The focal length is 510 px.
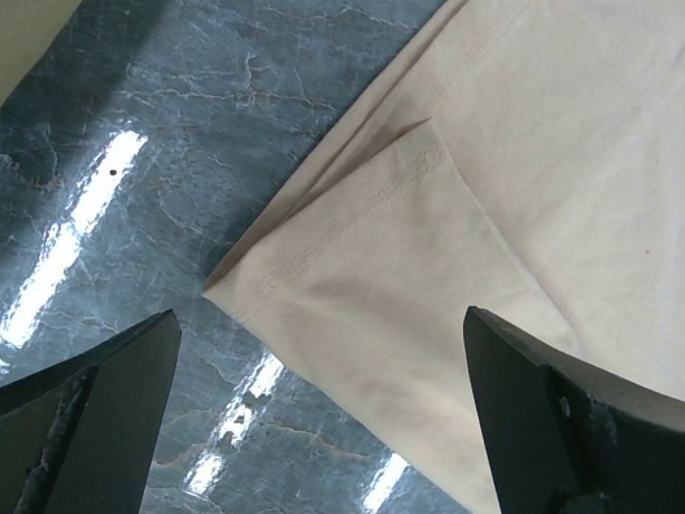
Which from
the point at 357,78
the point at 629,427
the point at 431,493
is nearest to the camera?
the point at 629,427

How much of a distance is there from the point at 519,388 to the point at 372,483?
0.19 meters

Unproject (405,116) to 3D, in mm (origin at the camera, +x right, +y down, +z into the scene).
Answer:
(28, -64, 233)

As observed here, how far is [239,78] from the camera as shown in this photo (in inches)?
8.42

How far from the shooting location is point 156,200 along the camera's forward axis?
21.5cm

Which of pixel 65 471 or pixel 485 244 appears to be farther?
pixel 485 244

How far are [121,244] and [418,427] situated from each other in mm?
175

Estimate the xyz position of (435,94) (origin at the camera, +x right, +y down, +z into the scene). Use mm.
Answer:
(43, -75, 236)

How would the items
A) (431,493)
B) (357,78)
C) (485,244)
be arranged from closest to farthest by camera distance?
(357,78)
(485,244)
(431,493)

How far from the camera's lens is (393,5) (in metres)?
0.23

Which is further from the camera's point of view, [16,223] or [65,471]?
[16,223]

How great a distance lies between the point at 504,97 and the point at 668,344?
18.3cm

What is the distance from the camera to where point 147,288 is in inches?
8.71

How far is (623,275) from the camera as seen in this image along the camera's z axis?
0.943ft

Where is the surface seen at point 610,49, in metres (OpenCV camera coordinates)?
(0.134, -0.104, 0.258)

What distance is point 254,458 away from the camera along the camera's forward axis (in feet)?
0.83

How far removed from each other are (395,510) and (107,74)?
26.0 centimetres

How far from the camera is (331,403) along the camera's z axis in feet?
0.84

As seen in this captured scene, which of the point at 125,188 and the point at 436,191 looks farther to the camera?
the point at 436,191

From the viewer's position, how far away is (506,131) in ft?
0.83

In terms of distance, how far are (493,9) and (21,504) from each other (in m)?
0.25

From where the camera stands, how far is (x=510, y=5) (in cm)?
23.9

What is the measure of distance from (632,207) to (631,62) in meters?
0.07
